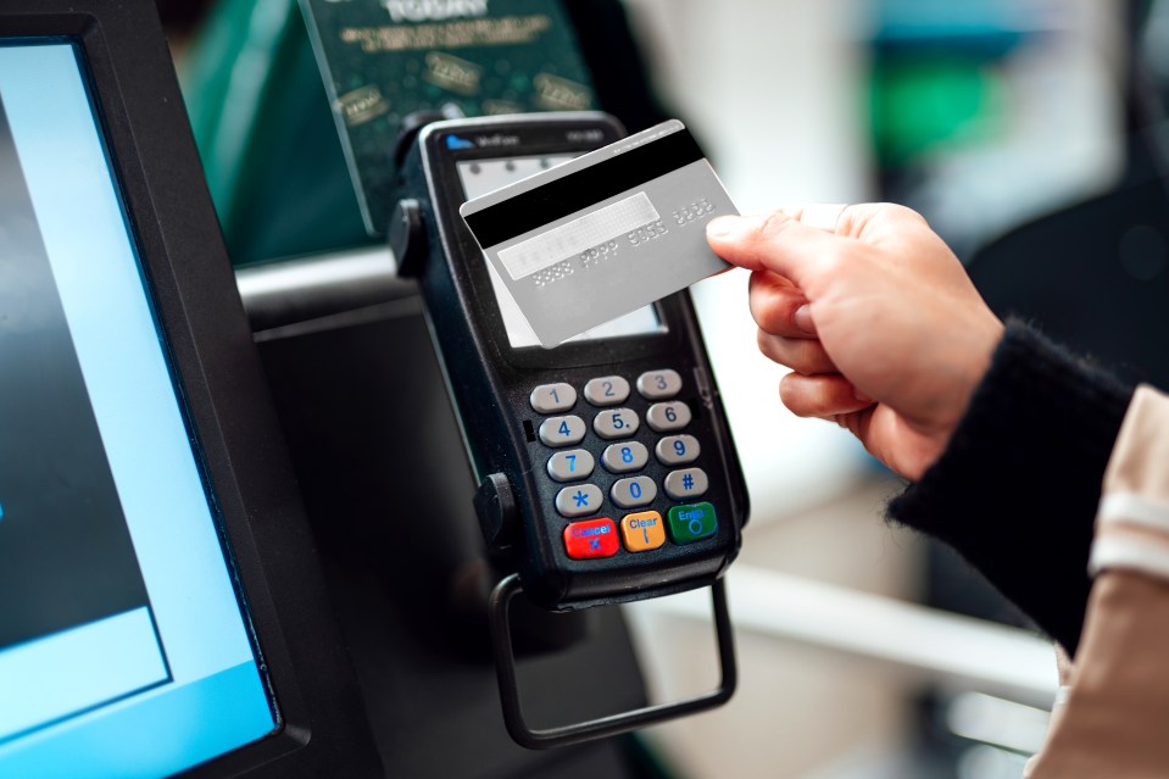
In the real scene, the payment terminal at (569,415) and point (945,321) are separated by five inches, point to point.
From where the picture was taken, the credit card is about twenty-one inches away.
The distance between the lens and point (555,302) is twenty-one inches.
The 3D distance between the credit card at (602,232) and point (421,445) comes to five inches.
A string stretched from point (476,580) to point (555,302) would measure five inches.
Looking through the camera, the payment terminal is about twenty-one inches away.
The z-distance from the camera to point (945,321) is twenty-one inches.
